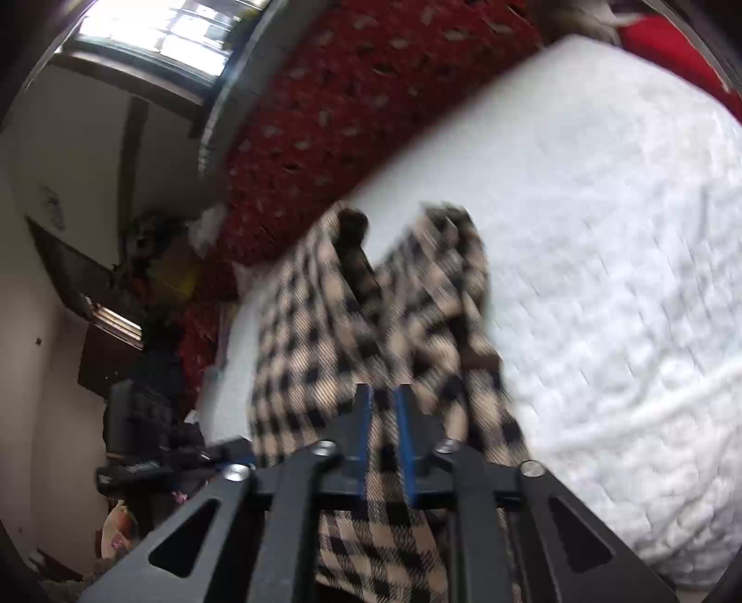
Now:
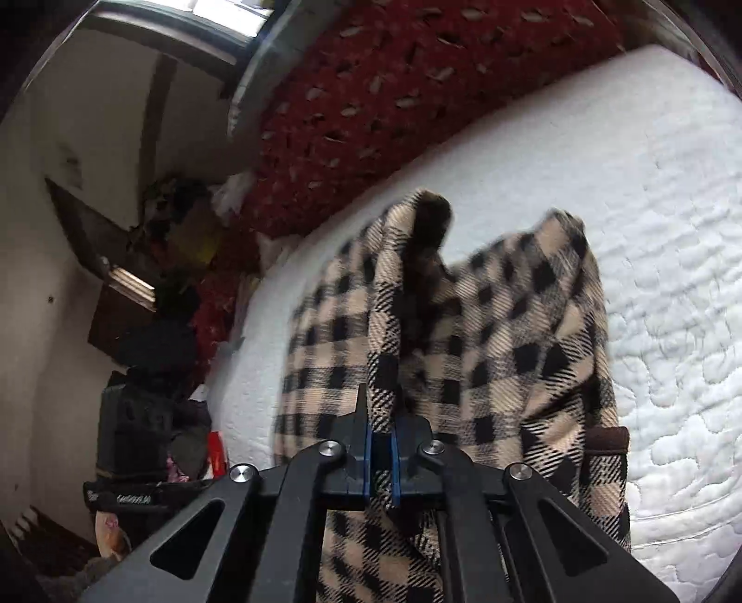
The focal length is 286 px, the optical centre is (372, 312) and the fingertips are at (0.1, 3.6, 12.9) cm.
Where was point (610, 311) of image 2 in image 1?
[495, 276]
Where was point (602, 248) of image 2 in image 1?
[491, 229]
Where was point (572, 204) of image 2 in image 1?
[465, 196]
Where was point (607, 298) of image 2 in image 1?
[492, 267]
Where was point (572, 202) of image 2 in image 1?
[467, 195]
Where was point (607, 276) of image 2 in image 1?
[494, 250]
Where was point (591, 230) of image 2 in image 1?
[479, 215]
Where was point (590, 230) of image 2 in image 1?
[480, 215]
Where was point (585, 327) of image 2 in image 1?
[474, 293]
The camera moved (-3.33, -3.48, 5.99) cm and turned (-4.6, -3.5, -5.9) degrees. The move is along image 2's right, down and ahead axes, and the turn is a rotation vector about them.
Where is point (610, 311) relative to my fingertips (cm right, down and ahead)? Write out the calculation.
Match in image 1: (495, 276)
Lens distortion: too large to triangulate
Estimated depth ≈ 11.9 cm
Right of the camera ≈ 13.4 cm
Down from the camera ≈ -0.1 cm
Offset = (right, down, depth) − fingertips = (13.4, -0.1, 11.9) − (0.1, 3.6, 12.9) = (13.3, -3.7, -1.0) cm
Between the fingers? no
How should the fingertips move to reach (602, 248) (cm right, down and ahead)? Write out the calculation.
Match in image 1: (491, 229)
Lens distortion: too large to triangulate
Estimated depth ≈ 13.0 cm
Right of the camera ≈ 14.1 cm
Down from the camera ≈ -4.0 cm
Offset = (right, down, depth) − fingertips = (14.1, -4.0, 13.0) − (0.1, 3.6, 12.9) = (14.0, -7.6, 0.1) cm
Between the fingers? no
